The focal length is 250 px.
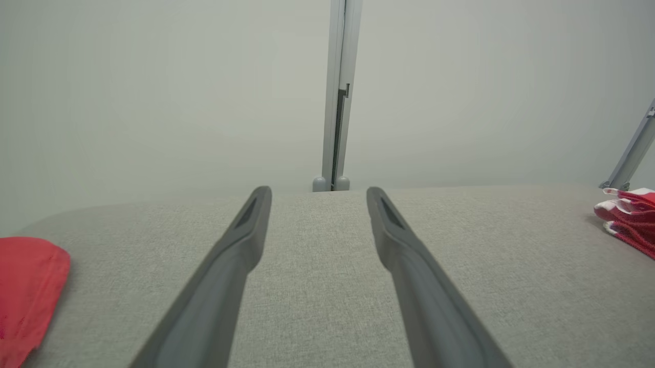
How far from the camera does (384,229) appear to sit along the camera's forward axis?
83 mm

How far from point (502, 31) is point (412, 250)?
776 millimetres

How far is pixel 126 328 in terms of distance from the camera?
0.194 meters

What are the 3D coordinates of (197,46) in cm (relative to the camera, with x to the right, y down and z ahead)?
(-28.3, -28.2, 53.3)

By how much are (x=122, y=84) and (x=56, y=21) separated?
163mm

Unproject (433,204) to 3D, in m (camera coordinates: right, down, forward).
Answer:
(0.164, 0.042, 0.391)

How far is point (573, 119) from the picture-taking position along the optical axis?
2.483ft

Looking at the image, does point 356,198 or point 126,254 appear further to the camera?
point 356,198

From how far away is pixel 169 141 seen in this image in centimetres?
61.5

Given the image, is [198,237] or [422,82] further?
[422,82]

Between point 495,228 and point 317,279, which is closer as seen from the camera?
point 317,279

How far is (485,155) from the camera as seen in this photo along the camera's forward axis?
77.2cm

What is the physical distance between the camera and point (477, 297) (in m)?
0.233

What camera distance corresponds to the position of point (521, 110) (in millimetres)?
716

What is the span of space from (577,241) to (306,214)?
1.180 feet

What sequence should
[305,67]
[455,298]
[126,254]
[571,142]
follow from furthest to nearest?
1. [571,142]
2. [305,67]
3. [126,254]
4. [455,298]

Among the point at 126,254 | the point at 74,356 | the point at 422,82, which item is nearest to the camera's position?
the point at 74,356

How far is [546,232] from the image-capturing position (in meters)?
0.331

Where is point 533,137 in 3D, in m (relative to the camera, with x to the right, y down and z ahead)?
(0.637, -0.124, 0.765)

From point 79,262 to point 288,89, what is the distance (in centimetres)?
49.0

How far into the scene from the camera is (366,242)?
0.297 meters

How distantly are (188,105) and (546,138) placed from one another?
103.9cm
